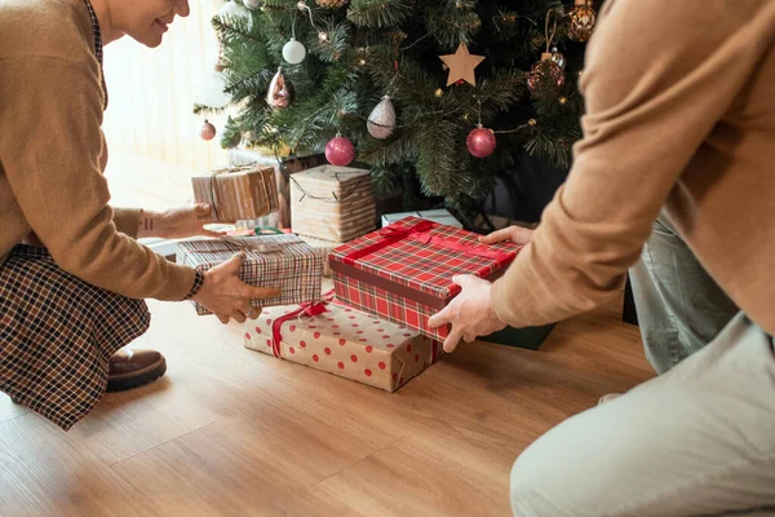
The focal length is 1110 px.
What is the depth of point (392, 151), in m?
2.594
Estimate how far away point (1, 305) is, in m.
1.867
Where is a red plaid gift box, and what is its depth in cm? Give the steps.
Location: (412, 270)
Opposite edges: (335, 282), (517, 252)
Span in the image = sqrt((517 - 335)^2 + (282 - 252)^2) = 184 px
Physical span: about 36.0 cm
Distance from the camera = focal length * physical span / span in the image = 1110 * 36.0 / 184 = 217.2 cm
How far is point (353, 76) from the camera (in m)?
2.586
